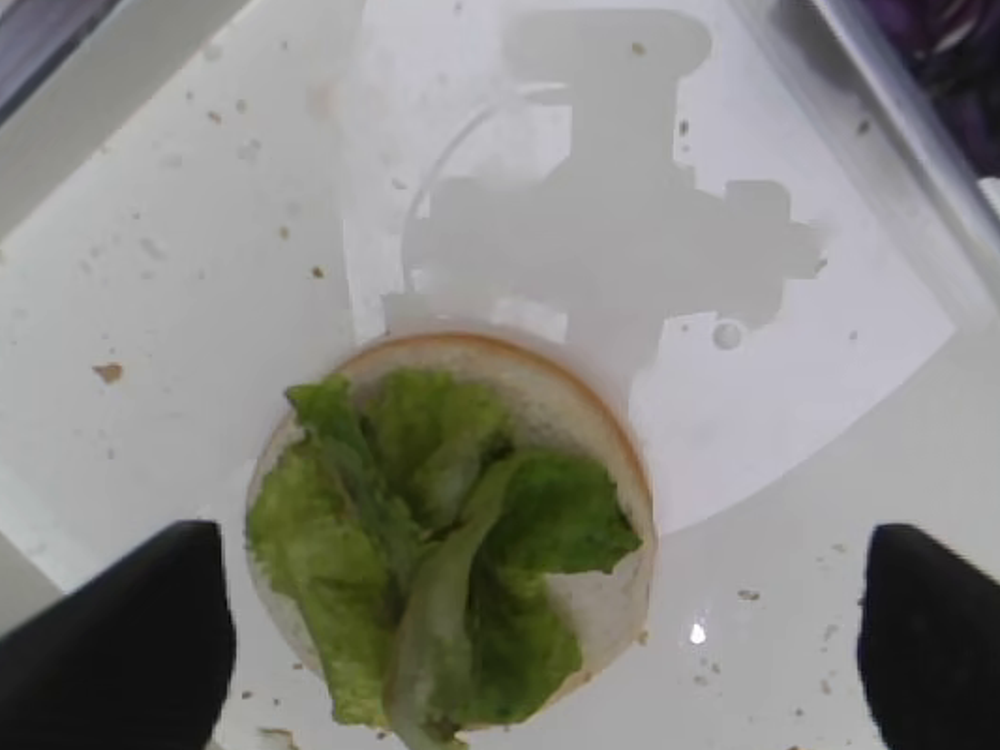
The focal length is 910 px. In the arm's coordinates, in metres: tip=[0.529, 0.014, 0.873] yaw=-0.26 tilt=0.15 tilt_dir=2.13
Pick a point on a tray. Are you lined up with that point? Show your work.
Tray: pixel (169, 295)
Where the gripper would land: (584, 390)
Error right in the image ≈ -0.094 m
Error up in the image ≈ 0.015 m
Image right, in the arm's axes = (cos(yaw), sin(yaw)) = (cos(-0.26), sin(-0.26)) = (0.966, -0.257)
Image up, in the arm's axes = (-sin(yaw), cos(yaw)) = (0.257, 0.966)
Move = error right × image right + error up × image up = -0.094 × (0.966, -0.257) + 0.015 × (0.257, 0.966) = (-0.087, 0.039) m
Target = tip + move = (0.529, 0.014) + (-0.087, 0.039) = (0.442, 0.053) m
Distance to move = √((-0.087)² + 0.039²) = 0.095 m
Lined up (within 0.02 m)? 0.095 ≥ 0.02, so no
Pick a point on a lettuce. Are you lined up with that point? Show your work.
Lettuce: pixel (439, 548)
Where the gripper would land: (584, 390)
Error right in the image ≈ -0.024 m
Error up in the image ≈ -0.021 m
Image right, in the arm's axes = (cos(yaw), sin(yaw)) = (cos(-0.26), sin(-0.26)) = (0.966, -0.257)
Image up, in the arm's axes = (-sin(yaw), cos(yaw)) = (0.257, 0.966)
Move = error right × image right + error up × image up = -0.024 × (0.966, -0.257) + (-0.021) × (0.257, 0.966) = (-0.029, -0.014) m
Target = tip + move = (0.529, 0.014) + (-0.029, -0.014) = (0.500, 0.000) m
Distance to move = √((-0.029)² + (-0.014)²) = 0.032 m
Lined up (within 0.02 m)? 0.032 ≥ 0.02, so no
